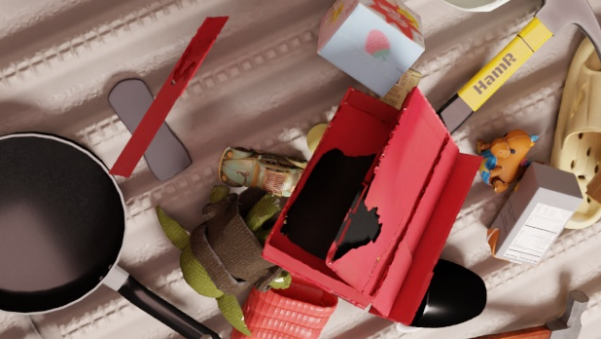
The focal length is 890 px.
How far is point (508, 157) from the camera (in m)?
1.06
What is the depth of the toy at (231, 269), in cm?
100.8
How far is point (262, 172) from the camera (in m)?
1.01
